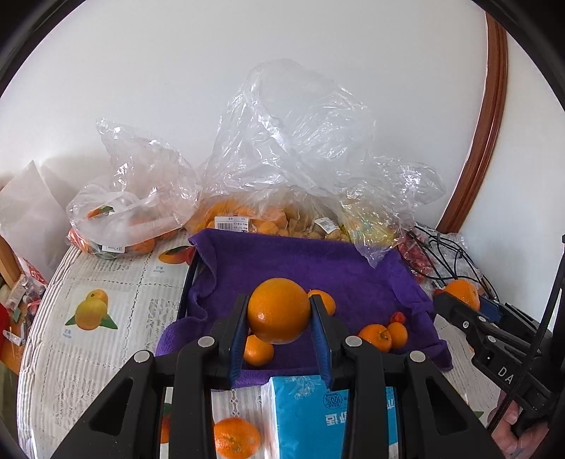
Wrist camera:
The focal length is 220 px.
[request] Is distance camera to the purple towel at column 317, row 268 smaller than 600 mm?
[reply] Yes
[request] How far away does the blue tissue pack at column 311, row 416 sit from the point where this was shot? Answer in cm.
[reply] ~12.4 cm
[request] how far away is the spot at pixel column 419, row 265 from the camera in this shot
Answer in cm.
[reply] ~35.2 cm
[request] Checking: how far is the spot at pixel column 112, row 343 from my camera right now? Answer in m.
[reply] ~0.175 m
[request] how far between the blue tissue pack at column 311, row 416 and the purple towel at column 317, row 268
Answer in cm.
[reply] ~23.6 cm
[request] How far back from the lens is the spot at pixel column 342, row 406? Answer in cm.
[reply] ~13.1 cm
